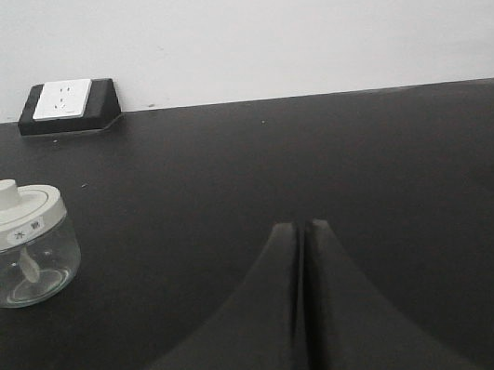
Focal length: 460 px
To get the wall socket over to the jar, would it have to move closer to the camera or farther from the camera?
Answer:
closer
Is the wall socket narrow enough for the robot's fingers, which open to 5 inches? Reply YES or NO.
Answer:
YES
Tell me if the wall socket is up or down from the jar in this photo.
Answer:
up
